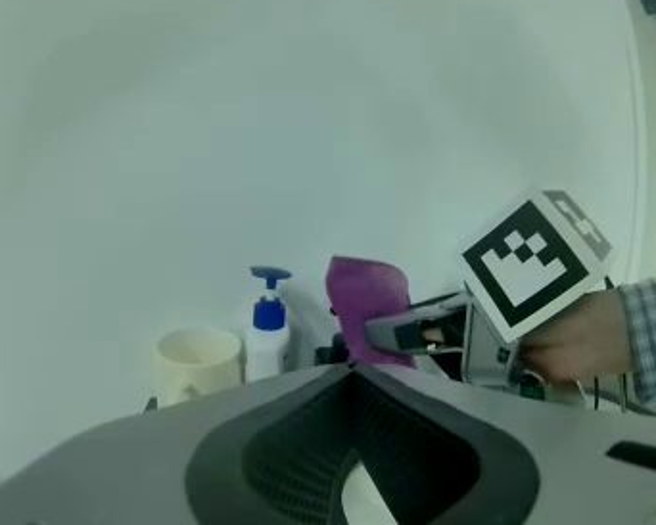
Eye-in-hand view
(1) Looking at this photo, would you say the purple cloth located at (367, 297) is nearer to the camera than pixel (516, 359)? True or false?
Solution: false
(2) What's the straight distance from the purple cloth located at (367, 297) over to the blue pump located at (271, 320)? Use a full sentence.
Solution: The Euclidean distance from the purple cloth located at (367, 297) to the blue pump located at (271, 320) measures 3.7 inches.
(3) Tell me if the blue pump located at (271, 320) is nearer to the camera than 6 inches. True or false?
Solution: false
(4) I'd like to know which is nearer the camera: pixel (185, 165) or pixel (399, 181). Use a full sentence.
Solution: Measured from the camera, the closer of pixel (185, 165) and pixel (399, 181) is pixel (185, 165).
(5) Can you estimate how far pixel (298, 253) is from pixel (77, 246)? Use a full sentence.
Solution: A string stretched from pixel (77, 246) to pixel (298, 253) would measure 9.7 inches.
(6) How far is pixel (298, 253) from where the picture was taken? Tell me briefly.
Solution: The camera depth at pixel (298, 253) is 12.8 inches.
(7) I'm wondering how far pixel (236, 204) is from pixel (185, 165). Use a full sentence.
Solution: The direct distance between pixel (185, 165) and pixel (236, 204) works out to 2.7 inches.
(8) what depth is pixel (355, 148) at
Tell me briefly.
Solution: Looking through the camera, pixel (355, 148) is about 12.5 inches away.
